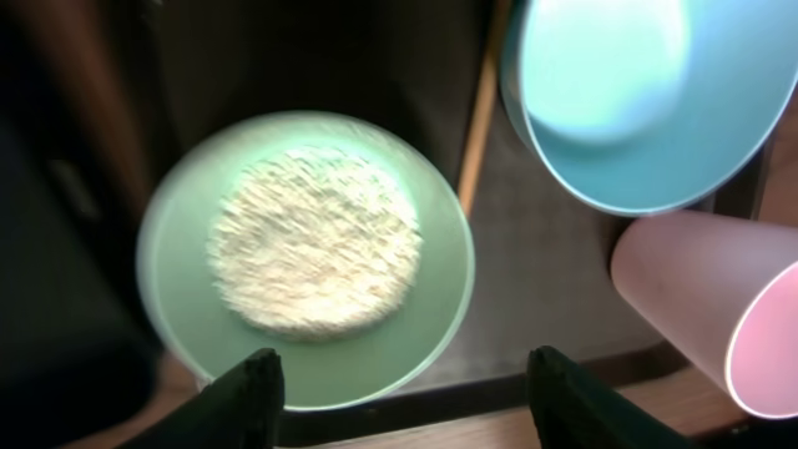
Question: What is the two-direction offset between the gripper axis and the light blue bowl at pixel column 641, row 176 (mm)?
Answer: 107 mm to the right / 13 mm up

Question: Estimate the distance from the fingertips to the rice. Measure in mm.
Answer: Around 108 mm

Question: how far do I still have to push forward to be even with the light blue bowl at pixel column 641, row 176
Measure in mm.
Answer: Around 99 mm

Question: How far in front of the tool tip does the pale green bowl at pixel column 344, row 372 sit along the gripper's pointing direction, ignoring sideways offset (mm)?
Answer: Around 60 mm

Question: Which way is the pale green bowl at pixel column 344, row 372 from the gripper, left or right?
Answer: Left

